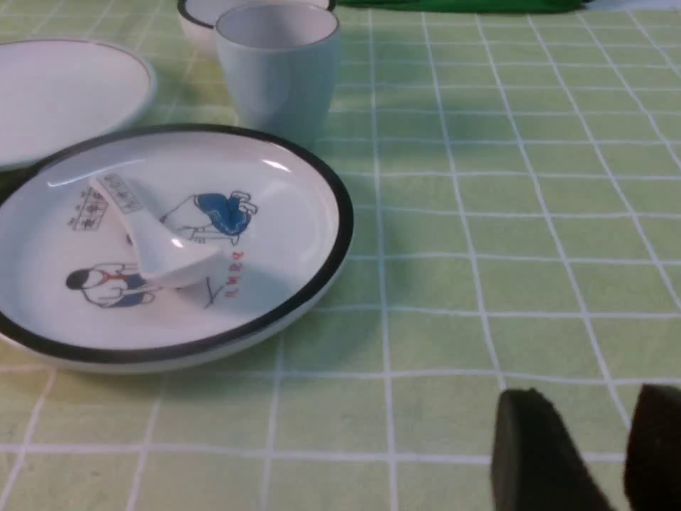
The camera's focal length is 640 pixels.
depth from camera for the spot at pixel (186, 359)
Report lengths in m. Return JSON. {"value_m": 0.26}
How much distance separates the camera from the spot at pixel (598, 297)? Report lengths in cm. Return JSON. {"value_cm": 31}
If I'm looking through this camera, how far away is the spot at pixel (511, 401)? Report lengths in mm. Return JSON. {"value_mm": 102}
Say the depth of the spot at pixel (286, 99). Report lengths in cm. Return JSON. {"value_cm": 38}
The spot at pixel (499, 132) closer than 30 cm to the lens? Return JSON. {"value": false}
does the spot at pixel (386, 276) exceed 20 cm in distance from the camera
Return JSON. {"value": true}
